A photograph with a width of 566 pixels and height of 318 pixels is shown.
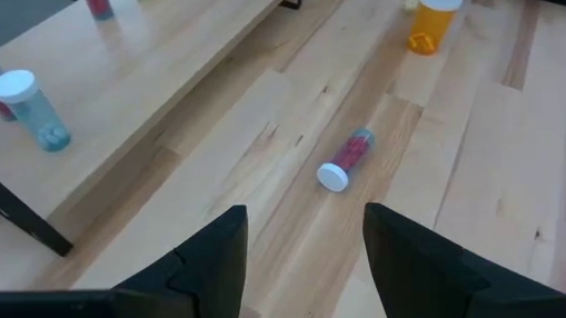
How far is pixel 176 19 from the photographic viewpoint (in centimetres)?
38.7

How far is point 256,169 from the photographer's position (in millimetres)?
329

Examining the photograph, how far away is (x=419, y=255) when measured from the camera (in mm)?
74

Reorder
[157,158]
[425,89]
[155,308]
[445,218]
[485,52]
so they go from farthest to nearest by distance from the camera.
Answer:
[485,52] > [425,89] > [157,158] > [445,218] > [155,308]

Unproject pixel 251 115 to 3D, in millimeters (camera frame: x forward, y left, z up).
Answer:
(369, 32, 45)

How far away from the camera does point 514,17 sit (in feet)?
1.61

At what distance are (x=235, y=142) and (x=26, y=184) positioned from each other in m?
0.17

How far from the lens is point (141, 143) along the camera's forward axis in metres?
0.34

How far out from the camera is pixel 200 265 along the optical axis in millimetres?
67

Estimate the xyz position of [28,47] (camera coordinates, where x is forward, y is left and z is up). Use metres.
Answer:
(0.353, 0.257, 0.113)

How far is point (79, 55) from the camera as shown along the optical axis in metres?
0.35

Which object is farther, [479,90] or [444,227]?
[479,90]

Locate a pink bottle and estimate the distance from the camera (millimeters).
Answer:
(348,157), 319 millimeters

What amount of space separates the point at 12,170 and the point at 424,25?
0.43m

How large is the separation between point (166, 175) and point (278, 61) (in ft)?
0.62

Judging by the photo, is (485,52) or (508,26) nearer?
(485,52)

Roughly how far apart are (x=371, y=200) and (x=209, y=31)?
0.780 ft

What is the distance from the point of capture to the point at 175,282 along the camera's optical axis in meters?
0.06
